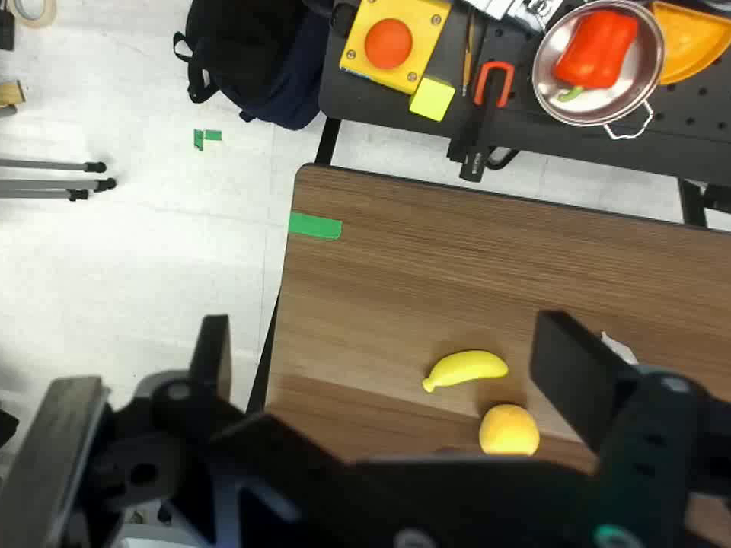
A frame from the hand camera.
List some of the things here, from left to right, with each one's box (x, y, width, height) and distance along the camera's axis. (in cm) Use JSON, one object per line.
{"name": "black backpack", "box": [173, 0, 156, 129], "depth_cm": 93.5}
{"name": "green tape", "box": [289, 212, 53, 28], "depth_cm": 66.0}
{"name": "yellow sticky note", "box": [409, 77, 46, 45], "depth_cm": 55.9}
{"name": "yellow banana", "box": [422, 350, 87, 43], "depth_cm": 66.8}
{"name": "red bell pepper", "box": [553, 10, 85, 91], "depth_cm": 49.2}

